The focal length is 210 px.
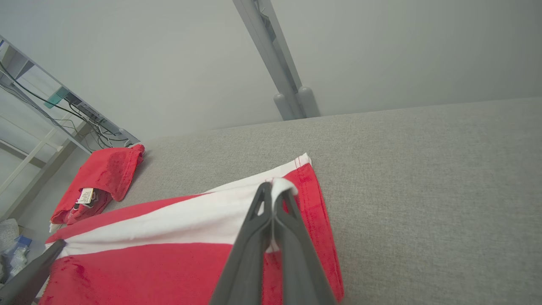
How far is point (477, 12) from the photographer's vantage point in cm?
31.6

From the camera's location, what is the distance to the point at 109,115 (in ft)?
3.39

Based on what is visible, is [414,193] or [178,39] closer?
[414,193]

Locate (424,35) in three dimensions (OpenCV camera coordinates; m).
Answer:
(0.280, -0.211, 0.371)

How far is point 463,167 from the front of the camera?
7.50 inches

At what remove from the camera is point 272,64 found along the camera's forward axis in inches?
20.89

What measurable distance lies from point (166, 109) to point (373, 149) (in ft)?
2.69

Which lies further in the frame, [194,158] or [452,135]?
[194,158]

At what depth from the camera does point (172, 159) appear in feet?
1.25

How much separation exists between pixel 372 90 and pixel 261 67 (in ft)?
0.92

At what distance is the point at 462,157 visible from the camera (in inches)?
7.75

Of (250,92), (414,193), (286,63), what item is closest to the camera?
(414,193)

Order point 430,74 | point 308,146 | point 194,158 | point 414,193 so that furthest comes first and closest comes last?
point 430,74, point 194,158, point 308,146, point 414,193

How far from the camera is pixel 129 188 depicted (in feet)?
1.23

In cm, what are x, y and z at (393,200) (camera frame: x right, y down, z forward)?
(11.4, 4.5, 19.4)

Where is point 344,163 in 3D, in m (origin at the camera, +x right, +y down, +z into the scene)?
(0.085, 0.014, 0.240)

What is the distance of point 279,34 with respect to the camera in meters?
0.47

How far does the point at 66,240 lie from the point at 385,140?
1.288 ft

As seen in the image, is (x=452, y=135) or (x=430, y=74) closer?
(x=452, y=135)

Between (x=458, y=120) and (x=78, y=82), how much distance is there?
3.988ft

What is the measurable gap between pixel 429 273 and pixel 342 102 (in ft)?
1.55

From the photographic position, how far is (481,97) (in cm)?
42.1

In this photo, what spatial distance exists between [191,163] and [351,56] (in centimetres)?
39.3
